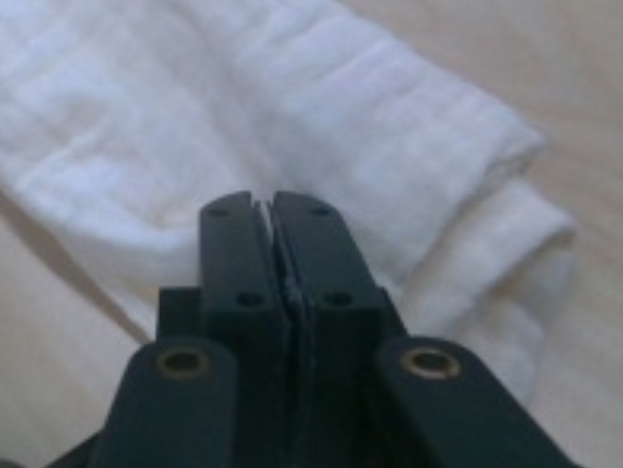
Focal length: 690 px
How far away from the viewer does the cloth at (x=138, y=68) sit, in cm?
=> 12.2
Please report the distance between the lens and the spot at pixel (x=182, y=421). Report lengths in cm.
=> 6.0
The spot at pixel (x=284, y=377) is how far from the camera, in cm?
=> 7.6
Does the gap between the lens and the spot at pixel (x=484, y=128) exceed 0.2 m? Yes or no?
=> No.
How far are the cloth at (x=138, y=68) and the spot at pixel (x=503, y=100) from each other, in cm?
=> 6.8
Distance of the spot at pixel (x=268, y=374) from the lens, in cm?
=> 7.5
